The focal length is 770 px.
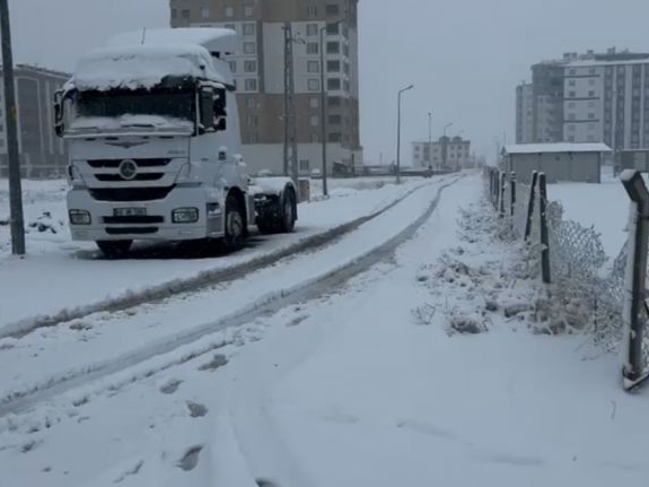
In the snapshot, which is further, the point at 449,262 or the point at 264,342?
the point at 449,262

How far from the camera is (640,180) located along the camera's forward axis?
15.1 ft

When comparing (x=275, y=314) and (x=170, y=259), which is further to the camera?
(x=170, y=259)

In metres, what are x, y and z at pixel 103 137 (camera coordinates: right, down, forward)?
(-3.70, -1.78, 13.02)

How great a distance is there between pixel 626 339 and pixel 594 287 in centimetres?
157

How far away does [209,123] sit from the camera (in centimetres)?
1320

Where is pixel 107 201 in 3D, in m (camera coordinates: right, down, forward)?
(-3.72, -0.72, 13.36)

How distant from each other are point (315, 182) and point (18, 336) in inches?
2226

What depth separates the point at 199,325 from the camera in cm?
790

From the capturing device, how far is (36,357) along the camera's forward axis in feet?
22.3

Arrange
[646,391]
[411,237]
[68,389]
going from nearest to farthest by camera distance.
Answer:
[646,391] < [68,389] < [411,237]

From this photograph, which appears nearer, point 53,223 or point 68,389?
point 68,389

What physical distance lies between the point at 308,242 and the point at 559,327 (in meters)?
10.2

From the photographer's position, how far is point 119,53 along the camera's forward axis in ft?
44.1

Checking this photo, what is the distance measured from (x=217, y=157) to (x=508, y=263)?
19.6 feet

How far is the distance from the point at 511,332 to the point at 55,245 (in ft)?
39.0

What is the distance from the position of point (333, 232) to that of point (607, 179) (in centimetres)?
5927

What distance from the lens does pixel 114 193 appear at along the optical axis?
1336cm

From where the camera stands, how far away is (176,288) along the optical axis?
10430mm

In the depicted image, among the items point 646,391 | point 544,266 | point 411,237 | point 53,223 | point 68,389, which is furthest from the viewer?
point 53,223

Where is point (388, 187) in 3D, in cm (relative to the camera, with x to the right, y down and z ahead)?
(438, -384, 5263)

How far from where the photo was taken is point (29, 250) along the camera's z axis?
48.8 feet

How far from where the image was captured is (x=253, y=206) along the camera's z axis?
16.4 m
